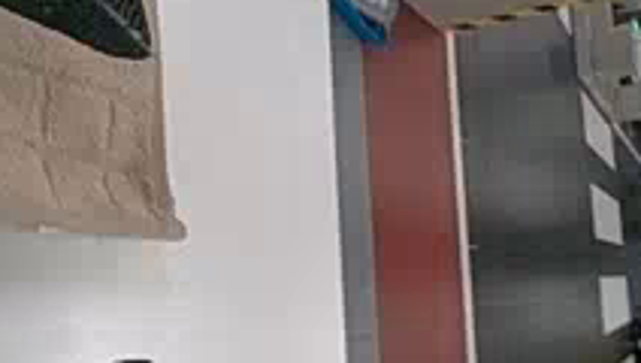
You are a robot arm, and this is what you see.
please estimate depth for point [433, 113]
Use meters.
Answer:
It's 2.904 m away.
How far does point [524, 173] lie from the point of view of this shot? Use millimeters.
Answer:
I'd estimate 4135 mm.
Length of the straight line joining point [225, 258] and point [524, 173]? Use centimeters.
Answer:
I'd say 399.7 cm.
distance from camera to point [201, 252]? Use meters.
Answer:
Depth: 0.370 m.
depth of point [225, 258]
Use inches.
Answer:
Roughly 15.1 in.
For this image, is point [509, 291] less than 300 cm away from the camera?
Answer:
nope
